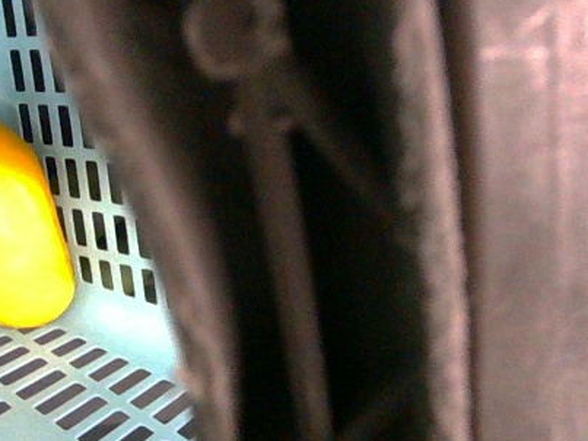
Q: Which sits closer to the camera, the spot at x=56, y=209 or the spot at x=165, y=440, in this frame?
A: the spot at x=165, y=440
Q: Compute the depth of the spot at x=53, y=330 in camera coordinates. In m, please.
A: 0.303 m
Q: Need to know the nearer one: the spot at x=120, y=402 or the spot at x=94, y=303.
A: the spot at x=120, y=402
Q: Guess how far the spot at x=99, y=377 is from the lens. In m, please.
A: 0.267 m
Q: So how far away from us is the spot at x=35, y=170 in this picture in m?
A: 0.266 m
